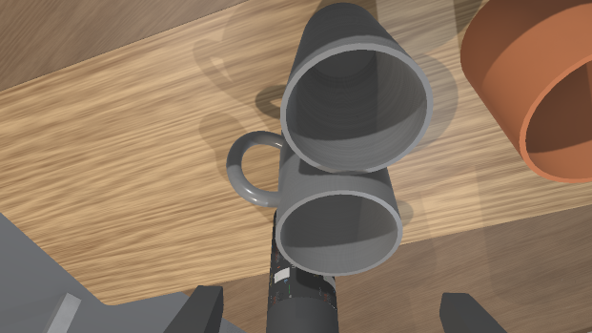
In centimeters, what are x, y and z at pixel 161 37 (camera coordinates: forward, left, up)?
(27.8, 9.2, 8.8)

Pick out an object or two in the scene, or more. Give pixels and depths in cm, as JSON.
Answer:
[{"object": "bottle", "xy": [299, 301], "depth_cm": 29.0}, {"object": "mug", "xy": [327, 220], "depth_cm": 30.3}, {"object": "cup", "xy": [353, 94], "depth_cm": 27.5}]

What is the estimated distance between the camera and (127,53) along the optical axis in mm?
286

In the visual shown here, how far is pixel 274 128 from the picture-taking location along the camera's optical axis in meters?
0.324

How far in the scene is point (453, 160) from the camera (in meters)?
0.344

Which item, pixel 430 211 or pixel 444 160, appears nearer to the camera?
pixel 444 160

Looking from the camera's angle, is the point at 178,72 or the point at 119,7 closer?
the point at 119,7

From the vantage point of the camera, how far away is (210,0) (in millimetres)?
263

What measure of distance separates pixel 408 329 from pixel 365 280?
4.73 inches

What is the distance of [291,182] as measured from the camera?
0.245 metres

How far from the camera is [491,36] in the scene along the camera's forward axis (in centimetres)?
24.4

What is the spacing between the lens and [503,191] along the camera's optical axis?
0.365m

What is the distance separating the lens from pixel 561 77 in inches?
7.40

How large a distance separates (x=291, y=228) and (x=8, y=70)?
0.767 ft

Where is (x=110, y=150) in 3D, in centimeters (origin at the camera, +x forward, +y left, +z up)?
(33.8, 15.4, 1.3)

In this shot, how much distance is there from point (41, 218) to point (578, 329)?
629mm

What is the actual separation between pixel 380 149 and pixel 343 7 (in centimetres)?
9.2

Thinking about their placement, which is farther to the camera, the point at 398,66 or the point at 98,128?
the point at 98,128
